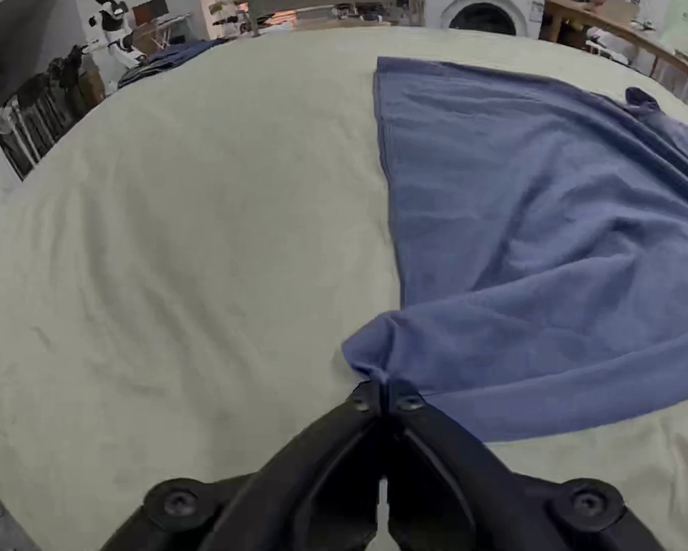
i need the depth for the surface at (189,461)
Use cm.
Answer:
It's roughly 11.3 centimeters from the lens.
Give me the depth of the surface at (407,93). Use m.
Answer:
Roughly 0.274 meters from the viewpoint.
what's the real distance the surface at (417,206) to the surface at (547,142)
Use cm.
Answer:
Roughly 16.2 centimeters.
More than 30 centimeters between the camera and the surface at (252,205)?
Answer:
no
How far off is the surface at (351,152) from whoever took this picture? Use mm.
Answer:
About 221 millimeters from the camera.
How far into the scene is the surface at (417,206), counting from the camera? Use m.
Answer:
The depth is 0.180 meters.
